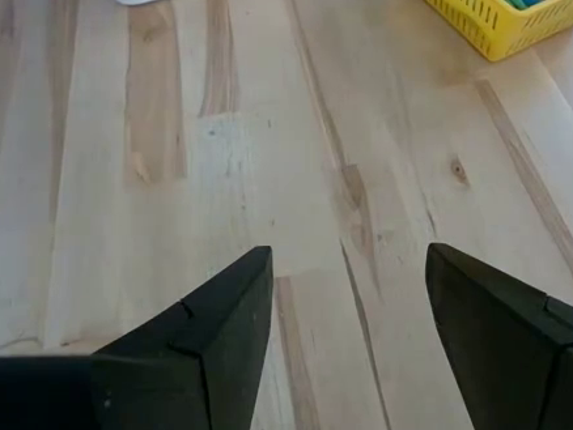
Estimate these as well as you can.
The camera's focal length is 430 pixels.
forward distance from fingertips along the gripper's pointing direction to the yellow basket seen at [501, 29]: 21.6 centimeters
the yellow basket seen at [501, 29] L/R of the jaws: Right
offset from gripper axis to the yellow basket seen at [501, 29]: Right 11.5 centimeters and up 6.0 centimeters
